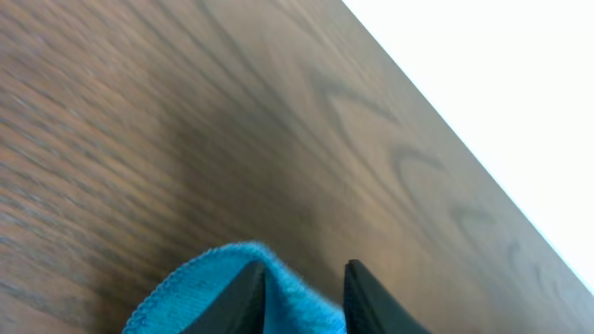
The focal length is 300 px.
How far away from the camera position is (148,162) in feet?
0.429

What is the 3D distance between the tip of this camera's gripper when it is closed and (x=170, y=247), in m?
0.064

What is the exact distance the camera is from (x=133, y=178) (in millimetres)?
126

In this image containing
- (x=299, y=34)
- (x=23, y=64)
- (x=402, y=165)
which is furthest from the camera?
(x=402, y=165)

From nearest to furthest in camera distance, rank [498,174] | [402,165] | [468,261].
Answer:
[402,165]
[468,261]
[498,174]

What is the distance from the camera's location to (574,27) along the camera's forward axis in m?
0.250

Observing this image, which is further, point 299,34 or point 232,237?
point 299,34

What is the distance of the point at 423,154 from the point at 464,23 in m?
0.120

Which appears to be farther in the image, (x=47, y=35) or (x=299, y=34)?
(x=299, y=34)

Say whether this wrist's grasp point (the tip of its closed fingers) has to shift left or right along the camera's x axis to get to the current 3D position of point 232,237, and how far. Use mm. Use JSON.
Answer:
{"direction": "left", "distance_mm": 32}

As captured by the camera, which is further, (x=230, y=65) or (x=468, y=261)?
(x=468, y=261)

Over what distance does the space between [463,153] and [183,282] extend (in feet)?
1.092

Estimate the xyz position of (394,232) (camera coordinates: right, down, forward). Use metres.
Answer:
(0.073, 0.049, 0.230)

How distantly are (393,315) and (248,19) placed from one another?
18.2cm

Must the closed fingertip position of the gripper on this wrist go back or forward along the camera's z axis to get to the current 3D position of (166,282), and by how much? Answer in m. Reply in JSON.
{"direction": "forward", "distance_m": 0.028}

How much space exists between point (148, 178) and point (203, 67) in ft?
0.218

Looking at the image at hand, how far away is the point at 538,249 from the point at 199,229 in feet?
1.676

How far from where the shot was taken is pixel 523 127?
33.2 cm

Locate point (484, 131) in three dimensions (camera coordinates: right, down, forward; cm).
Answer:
(21.4, -4.2, 34.6)

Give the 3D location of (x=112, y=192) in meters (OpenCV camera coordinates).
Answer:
(-0.075, 0.010, 0.120)

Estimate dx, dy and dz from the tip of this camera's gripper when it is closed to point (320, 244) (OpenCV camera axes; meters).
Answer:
(0.014, 0.012, 0.086)

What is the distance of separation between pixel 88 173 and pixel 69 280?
39 mm

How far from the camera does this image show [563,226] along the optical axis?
45.2 centimetres

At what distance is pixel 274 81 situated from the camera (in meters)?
0.188

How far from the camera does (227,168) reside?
154 millimetres

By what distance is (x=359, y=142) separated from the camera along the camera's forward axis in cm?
22.8

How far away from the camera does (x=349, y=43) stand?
9.83 inches
